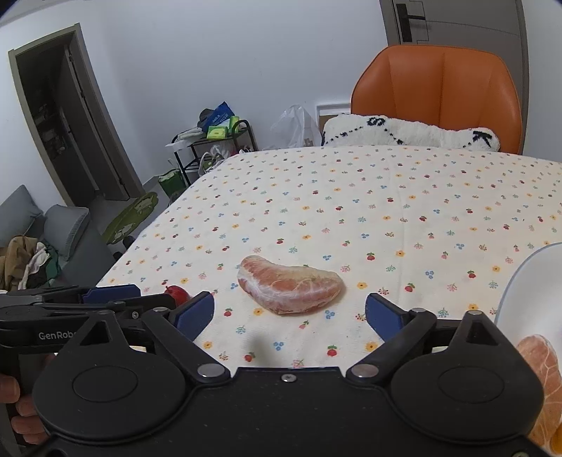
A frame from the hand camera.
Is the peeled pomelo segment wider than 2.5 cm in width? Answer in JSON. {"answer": true}
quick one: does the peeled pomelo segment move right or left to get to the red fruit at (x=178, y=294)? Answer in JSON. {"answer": "left"}
